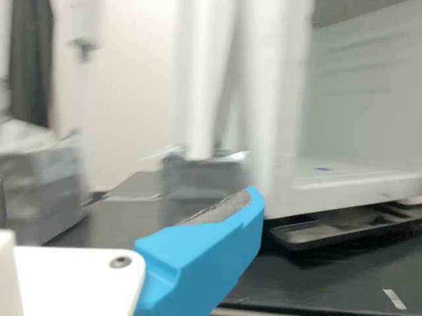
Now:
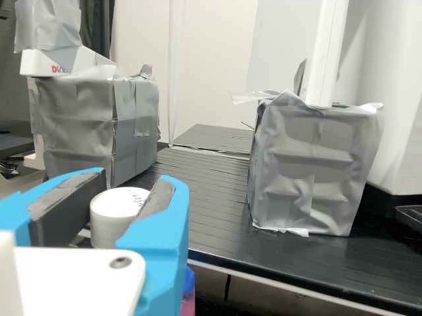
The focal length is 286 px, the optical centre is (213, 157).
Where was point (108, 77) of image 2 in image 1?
[25, 150]
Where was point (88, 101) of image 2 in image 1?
[12, 171]
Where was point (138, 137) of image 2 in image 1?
[62, 196]
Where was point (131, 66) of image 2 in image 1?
[74, 119]
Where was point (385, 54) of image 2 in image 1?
[250, 113]
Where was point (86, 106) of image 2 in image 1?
[8, 176]
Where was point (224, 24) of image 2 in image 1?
[160, 76]
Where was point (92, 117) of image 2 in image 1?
[15, 185]
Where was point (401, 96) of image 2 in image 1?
[262, 143]
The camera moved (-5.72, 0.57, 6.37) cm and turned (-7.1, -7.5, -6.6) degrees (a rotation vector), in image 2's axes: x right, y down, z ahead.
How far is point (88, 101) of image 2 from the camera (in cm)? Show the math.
In image 1: (12, 171)
Lens distortion: small
Corrected for the turn = (12, 171) rotated by (7.1, 7.5, 6.6) degrees = (64, 116)
Disparity in x = 64 − 88 = -24 px
Pixels from centre = 64 − 213 = -149 px
Depth = (focal length × move right − pixels from centre × move ahead) / disparity = (286 × (-5.72) − (-149) × 6.37) / (-24) = (-1635.92 − (-949.13)) / (-24) = -686.79 / (-24) = 28.6 cm
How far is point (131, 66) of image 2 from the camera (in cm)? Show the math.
In image 1: (74, 119)
Lens distortion: small
Corrected for the turn = (74, 119) rotated by (7.1, 7.5, 6.6) degrees = (122, 72)
Disparity in x = 122 − 131 = -9 px, too small to triangulate
Depth by eye ≈ 118.8 cm
